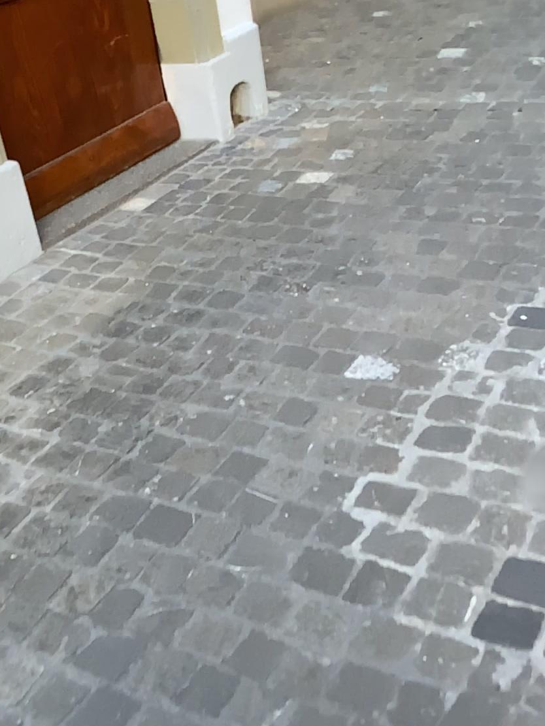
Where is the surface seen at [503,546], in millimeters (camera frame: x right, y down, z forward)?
(397, 316, 1829)

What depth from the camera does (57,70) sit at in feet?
11.3

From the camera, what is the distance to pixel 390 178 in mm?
3392

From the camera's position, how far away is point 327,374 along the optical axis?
7.85ft

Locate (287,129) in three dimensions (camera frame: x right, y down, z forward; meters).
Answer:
(0.06, -0.90, 3.99)

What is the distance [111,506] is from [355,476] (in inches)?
19.4

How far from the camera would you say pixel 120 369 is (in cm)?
254

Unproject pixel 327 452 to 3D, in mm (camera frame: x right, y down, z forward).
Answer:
(110, 183, 2132)

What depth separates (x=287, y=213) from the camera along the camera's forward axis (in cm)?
326

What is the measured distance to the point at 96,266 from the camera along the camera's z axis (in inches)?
122

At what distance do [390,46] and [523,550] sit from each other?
348 cm

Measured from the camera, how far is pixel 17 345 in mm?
2733

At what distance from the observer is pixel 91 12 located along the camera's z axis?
11.7 feet

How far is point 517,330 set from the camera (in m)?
2.45

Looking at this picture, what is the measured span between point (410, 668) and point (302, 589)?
0.83ft

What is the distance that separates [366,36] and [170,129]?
57.8 inches
